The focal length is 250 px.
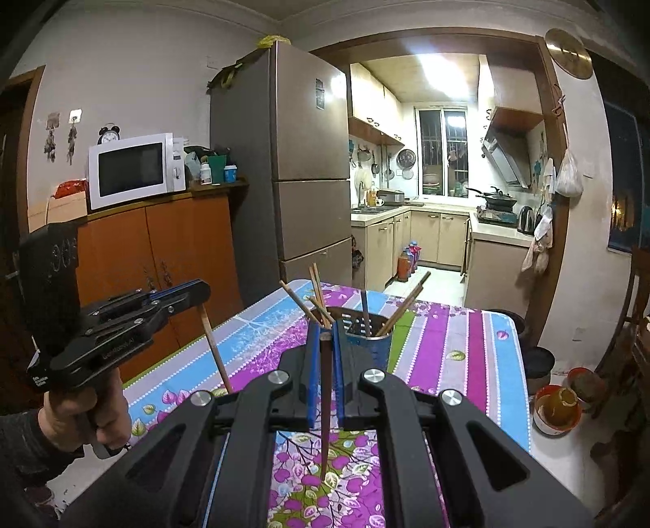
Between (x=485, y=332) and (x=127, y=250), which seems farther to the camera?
(x=127, y=250)

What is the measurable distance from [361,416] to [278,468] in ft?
1.081

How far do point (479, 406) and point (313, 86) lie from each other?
1.351 metres

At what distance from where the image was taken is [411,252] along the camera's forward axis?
2820mm

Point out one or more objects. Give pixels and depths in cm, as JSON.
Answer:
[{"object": "floral-clothed desk", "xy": [447, 349], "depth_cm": 50.4}]

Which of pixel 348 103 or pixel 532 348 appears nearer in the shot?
pixel 532 348

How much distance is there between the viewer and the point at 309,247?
1.191 m

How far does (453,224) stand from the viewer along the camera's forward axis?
2745 millimetres

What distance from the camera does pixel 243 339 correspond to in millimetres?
587

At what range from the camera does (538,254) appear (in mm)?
1067

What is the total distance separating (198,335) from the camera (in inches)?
39.82

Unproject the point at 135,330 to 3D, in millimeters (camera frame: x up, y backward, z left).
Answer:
(-38, -117, 117)

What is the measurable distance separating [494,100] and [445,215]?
1827mm

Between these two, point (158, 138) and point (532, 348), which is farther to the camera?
point (532, 348)

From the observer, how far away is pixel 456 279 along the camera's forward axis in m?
2.674

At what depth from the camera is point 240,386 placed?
43.4 cm

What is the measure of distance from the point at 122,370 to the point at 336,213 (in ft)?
4.227

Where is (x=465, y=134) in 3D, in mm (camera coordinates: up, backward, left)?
(1890, -2726, -1954)
